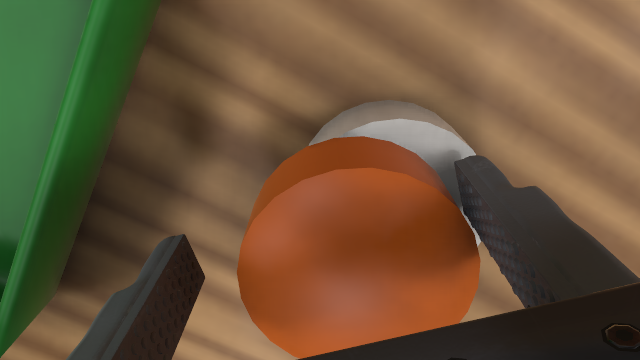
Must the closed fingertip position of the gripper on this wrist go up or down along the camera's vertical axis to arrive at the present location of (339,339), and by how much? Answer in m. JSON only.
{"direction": "down", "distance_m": 0.033}

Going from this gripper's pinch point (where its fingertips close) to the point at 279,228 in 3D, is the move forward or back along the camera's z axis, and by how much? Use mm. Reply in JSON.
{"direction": "back", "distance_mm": 33}

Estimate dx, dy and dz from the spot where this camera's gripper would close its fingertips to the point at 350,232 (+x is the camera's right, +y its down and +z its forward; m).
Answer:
(0.007, -0.001, -0.036)

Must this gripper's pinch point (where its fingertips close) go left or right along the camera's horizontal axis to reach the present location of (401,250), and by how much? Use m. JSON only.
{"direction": "right", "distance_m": 0.022}

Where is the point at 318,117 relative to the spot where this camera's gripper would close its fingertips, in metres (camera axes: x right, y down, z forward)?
(-0.001, -0.040, 0.025)

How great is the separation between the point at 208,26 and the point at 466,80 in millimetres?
102

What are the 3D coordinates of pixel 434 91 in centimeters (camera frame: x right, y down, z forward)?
(4.6, -3.5, 17.6)

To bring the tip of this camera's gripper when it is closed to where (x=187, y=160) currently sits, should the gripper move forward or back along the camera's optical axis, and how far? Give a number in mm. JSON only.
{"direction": "forward", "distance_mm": 33}

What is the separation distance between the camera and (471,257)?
129 millimetres

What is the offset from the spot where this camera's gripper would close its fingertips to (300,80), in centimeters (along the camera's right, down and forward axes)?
(-0.9, -5.4, 1.9)

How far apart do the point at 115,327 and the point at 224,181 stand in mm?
88

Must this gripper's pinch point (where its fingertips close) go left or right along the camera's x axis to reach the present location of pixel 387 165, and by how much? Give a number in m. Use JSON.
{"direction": "right", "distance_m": 0.018}

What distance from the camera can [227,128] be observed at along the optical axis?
0.183 m

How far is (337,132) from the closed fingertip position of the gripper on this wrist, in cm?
3.3

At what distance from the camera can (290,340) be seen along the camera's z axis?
13.4 cm

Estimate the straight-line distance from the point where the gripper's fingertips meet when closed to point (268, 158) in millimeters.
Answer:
46

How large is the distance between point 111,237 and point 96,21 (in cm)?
11.2

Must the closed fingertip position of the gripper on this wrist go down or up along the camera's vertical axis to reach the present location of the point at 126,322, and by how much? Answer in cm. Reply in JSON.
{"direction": "down", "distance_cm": 2.2}

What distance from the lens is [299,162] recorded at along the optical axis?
0.137 m

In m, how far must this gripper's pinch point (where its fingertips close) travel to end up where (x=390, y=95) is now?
0.060
